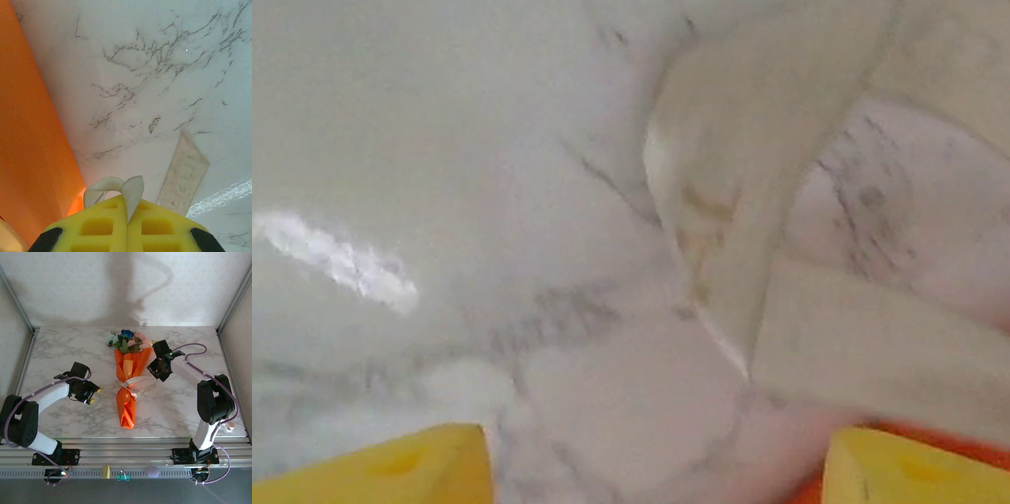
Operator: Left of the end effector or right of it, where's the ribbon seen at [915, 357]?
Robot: Right
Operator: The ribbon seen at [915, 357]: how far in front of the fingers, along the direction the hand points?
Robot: 5.1 cm
